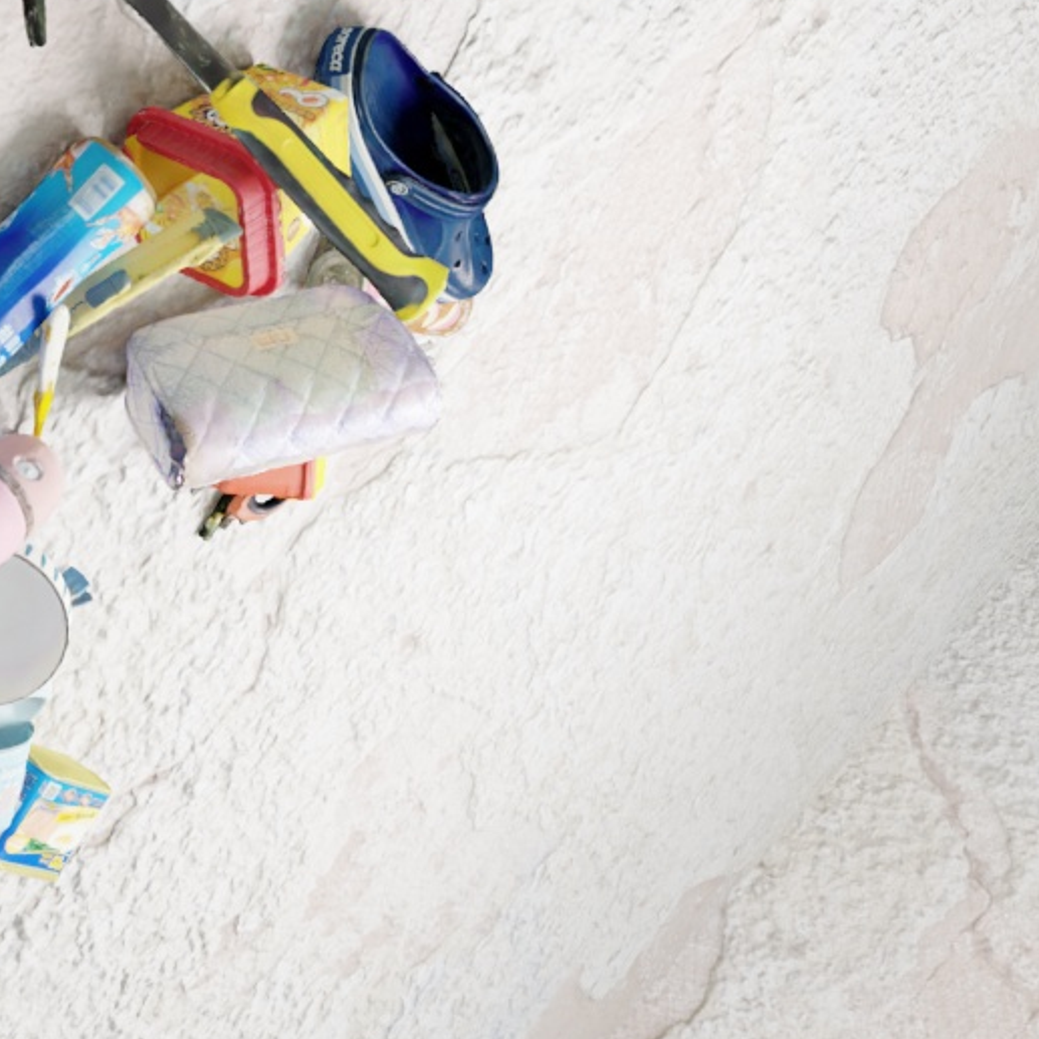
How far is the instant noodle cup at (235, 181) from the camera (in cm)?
116.9
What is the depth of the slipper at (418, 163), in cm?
128.4
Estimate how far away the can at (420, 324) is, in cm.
138.4
